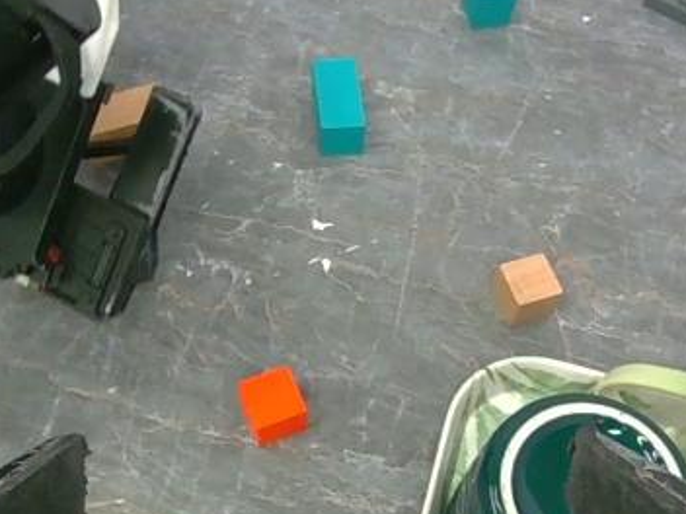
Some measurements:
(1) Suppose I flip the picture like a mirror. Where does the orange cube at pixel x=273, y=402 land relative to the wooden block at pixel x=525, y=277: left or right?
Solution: Right.
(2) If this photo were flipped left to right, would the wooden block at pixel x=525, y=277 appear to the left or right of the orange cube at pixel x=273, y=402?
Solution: Left.
